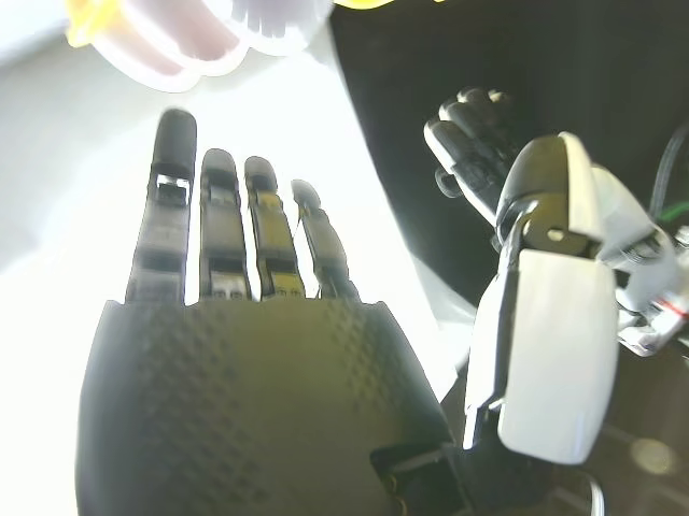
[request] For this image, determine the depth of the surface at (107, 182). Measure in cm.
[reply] 30.4 cm
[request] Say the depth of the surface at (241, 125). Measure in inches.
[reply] 14.1 in
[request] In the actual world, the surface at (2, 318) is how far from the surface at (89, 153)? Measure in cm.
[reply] 15.7 cm
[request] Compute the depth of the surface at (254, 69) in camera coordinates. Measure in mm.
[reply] 352 mm
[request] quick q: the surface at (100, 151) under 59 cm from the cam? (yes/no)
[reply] Yes
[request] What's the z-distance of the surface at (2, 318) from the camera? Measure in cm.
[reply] 26.7 cm
